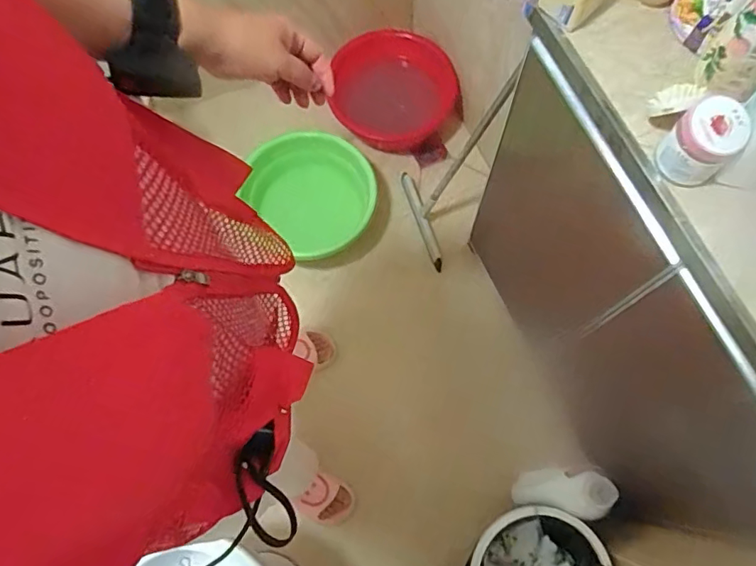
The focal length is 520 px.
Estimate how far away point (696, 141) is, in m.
0.55
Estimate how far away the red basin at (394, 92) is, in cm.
152.2
